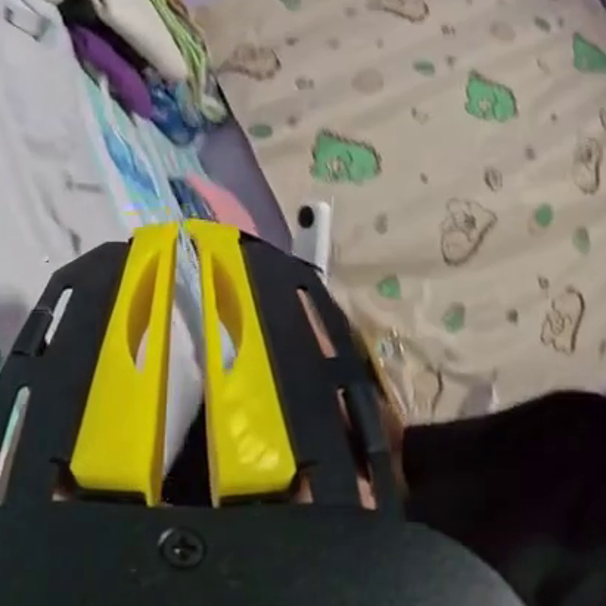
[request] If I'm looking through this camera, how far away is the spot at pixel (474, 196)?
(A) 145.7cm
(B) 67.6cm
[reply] A
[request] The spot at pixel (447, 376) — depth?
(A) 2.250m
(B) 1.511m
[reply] B
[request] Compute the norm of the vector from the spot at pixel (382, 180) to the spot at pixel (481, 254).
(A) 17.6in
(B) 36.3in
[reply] A
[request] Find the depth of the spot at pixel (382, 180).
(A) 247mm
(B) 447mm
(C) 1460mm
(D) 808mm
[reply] C
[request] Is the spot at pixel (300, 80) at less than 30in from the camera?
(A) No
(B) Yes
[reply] A
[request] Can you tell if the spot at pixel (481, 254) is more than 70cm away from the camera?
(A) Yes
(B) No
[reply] A
